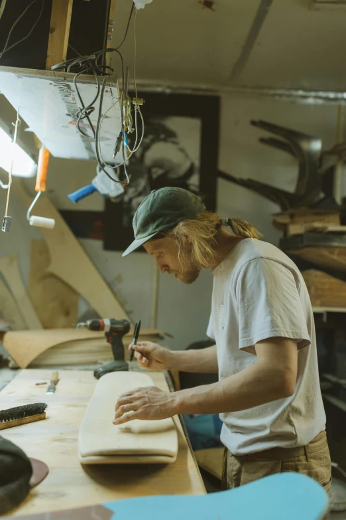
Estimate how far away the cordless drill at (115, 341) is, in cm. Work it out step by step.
Opposite edges: (99, 318), (99, 378)
True size ≈ 32.6 cm
Apparent size = 378 - 318 = 60 px
Focal length ≈ 400 px
Distance from the camera = focal length × true size / apparent size = 400 × 32.6 / 60 = 217.3 cm
